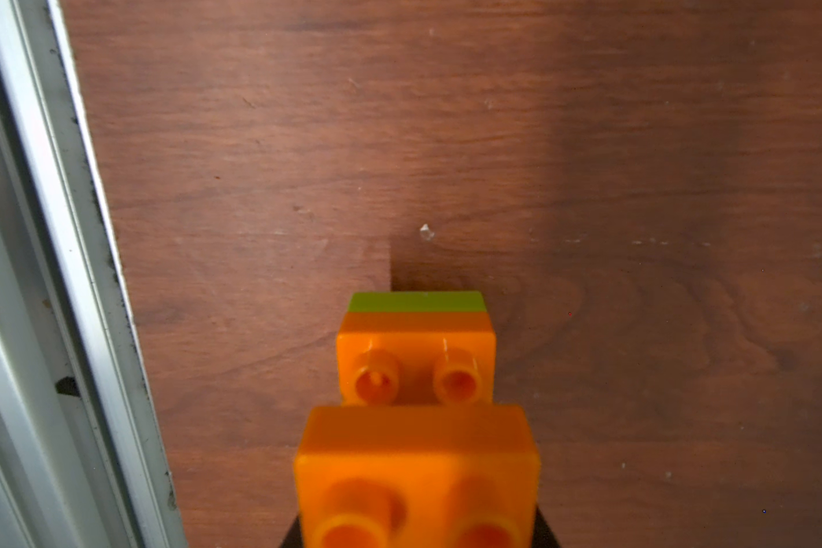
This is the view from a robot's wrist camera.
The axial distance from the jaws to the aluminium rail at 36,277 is 4.1 centimetres.
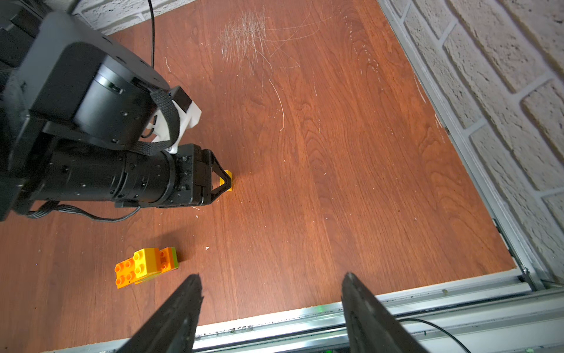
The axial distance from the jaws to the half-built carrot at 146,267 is 12.8 centimetres.
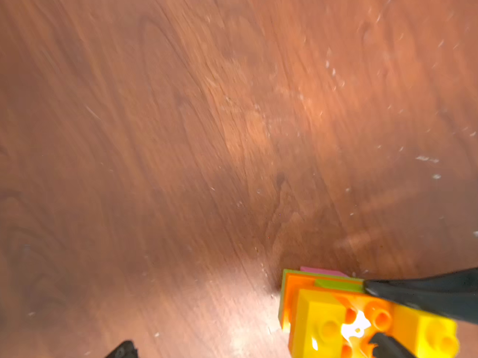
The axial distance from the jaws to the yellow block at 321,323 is 1.5 centimetres.
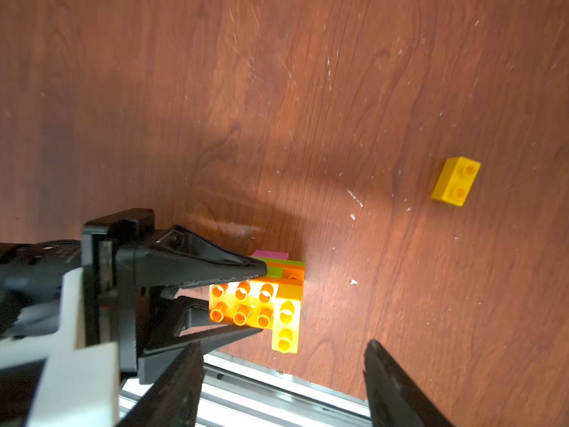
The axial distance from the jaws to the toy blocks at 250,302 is 6.1 centimetres.
